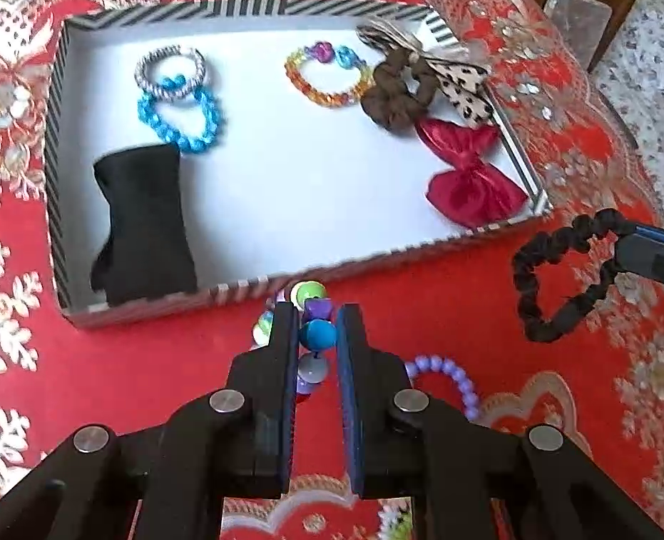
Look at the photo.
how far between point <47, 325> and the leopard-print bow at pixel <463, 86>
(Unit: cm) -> ~33.2 centimeters
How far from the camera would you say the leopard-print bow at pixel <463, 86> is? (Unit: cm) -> ~31.0 centimeters
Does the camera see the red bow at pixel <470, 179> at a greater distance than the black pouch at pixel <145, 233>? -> yes
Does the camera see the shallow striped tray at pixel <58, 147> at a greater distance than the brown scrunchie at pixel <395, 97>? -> no
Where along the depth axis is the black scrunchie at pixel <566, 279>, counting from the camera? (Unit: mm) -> ~328 millimeters
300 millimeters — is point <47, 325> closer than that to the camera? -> yes
